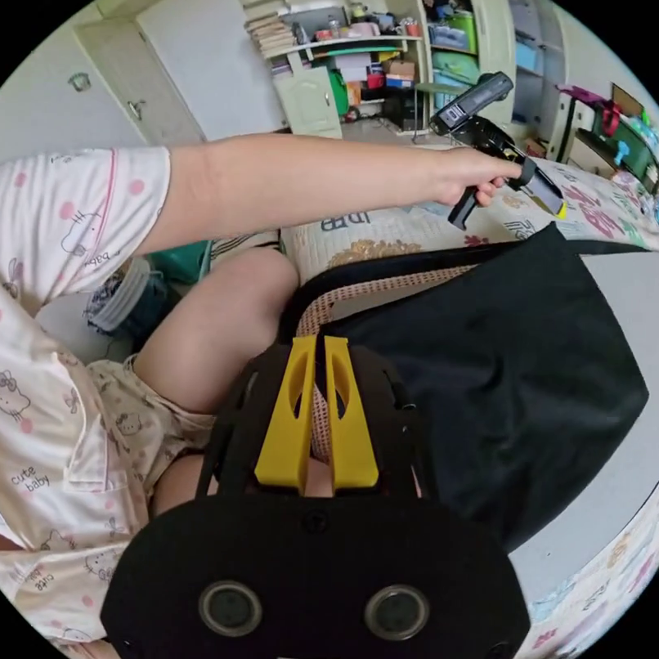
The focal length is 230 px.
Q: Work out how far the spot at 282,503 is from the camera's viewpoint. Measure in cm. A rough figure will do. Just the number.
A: 5
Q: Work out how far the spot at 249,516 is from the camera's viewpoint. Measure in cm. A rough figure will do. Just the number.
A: 4
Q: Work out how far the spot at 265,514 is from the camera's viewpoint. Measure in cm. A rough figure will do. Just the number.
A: 4
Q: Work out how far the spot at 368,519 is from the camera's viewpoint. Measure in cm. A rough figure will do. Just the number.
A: 4
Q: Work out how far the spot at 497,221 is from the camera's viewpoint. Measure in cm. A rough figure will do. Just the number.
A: 33
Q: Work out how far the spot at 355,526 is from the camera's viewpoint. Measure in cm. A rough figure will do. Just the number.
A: 4
